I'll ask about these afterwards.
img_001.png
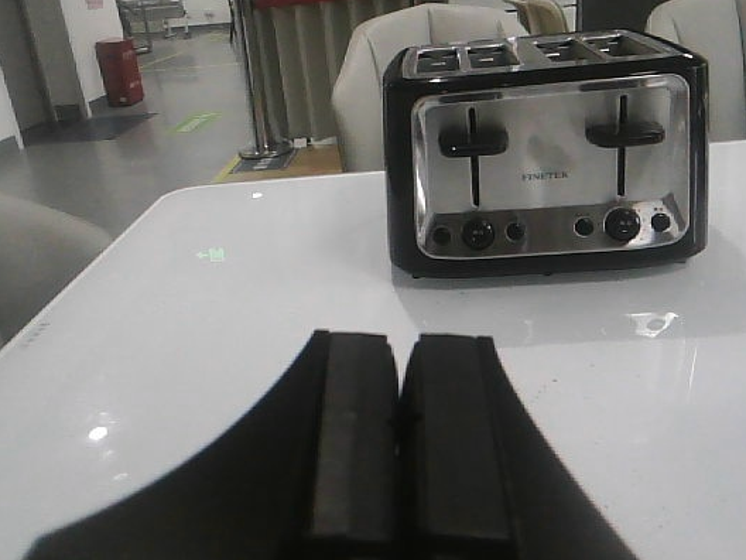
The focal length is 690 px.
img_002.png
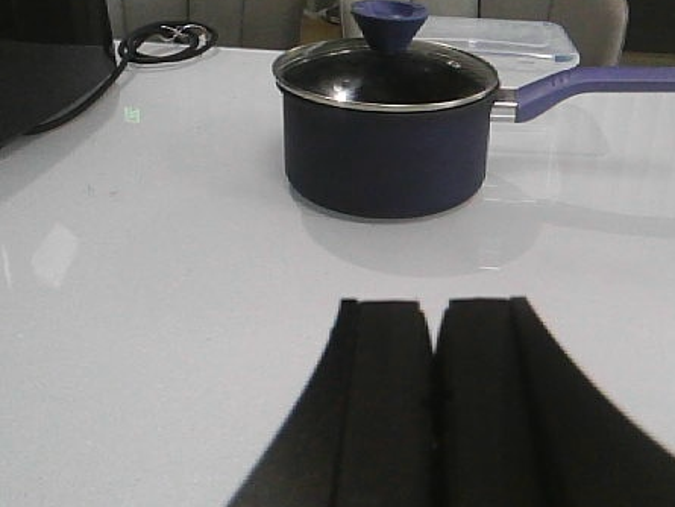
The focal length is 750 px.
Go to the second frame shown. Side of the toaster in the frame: left.
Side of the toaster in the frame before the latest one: right.
